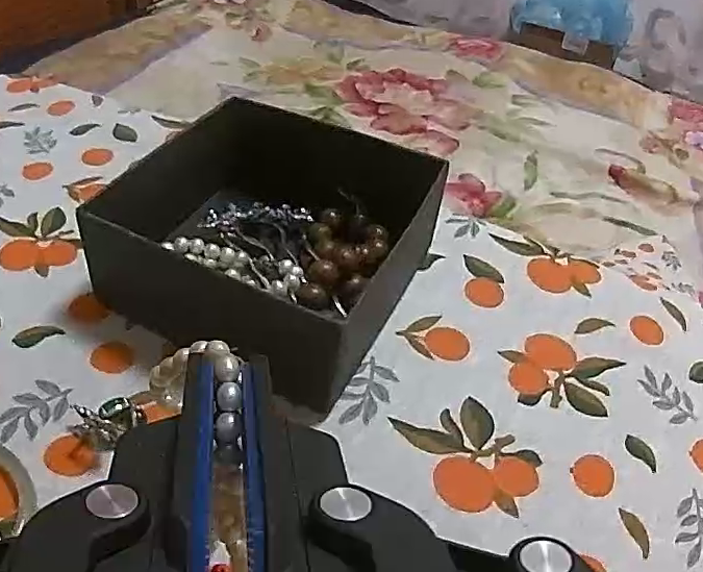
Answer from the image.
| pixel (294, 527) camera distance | 8.1 centimeters |
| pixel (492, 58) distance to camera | 130.9 centimeters |
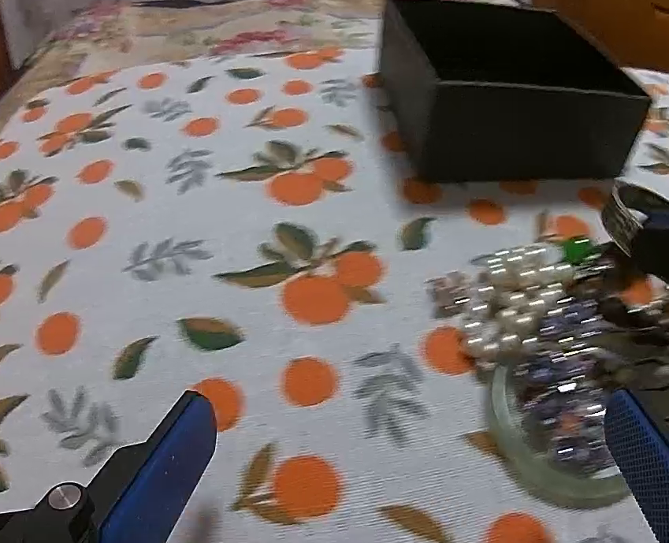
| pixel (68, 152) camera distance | 25.8 centimeters |
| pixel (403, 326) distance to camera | 18.0 centimeters |
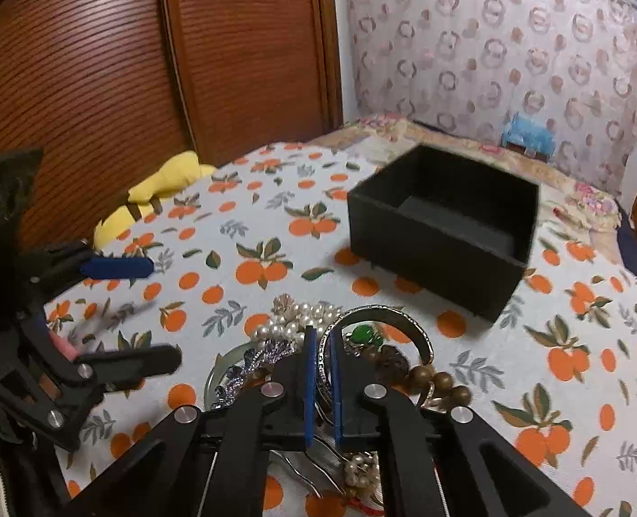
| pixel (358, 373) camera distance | 8.8 centimeters |
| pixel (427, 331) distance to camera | 16.6 centimeters |
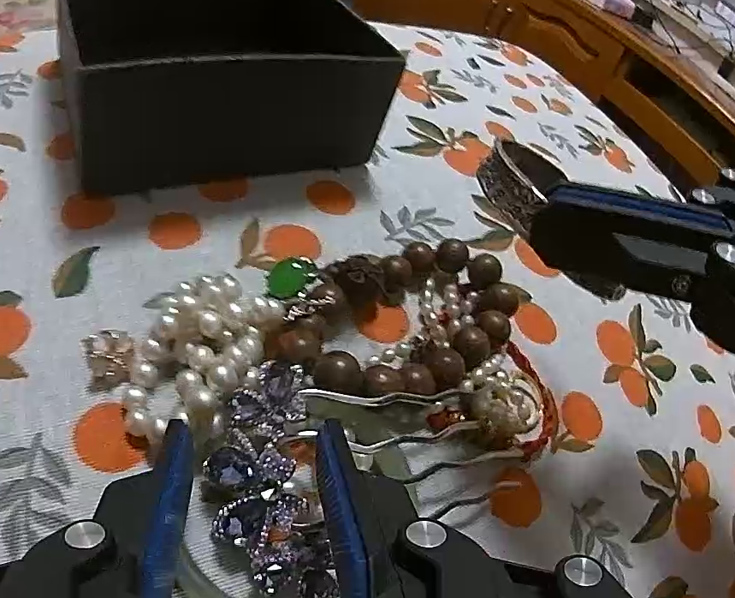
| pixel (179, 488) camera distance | 9.1 centimeters |
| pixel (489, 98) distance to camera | 34.0 centimeters |
